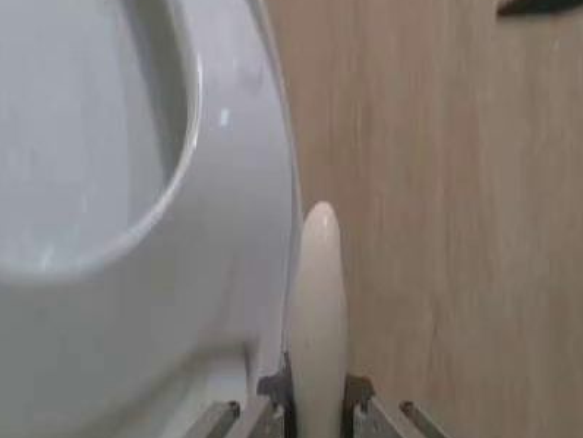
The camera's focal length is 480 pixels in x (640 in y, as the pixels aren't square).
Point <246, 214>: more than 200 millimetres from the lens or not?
yep
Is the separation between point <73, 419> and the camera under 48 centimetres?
yep
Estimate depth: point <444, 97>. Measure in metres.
approximately 0.636 metres
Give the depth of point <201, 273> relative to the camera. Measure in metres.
approximately 0.303 metres
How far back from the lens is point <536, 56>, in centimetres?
approximately 56.0 centimetres
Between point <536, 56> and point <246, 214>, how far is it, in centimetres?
approximately 41.8 centimetres
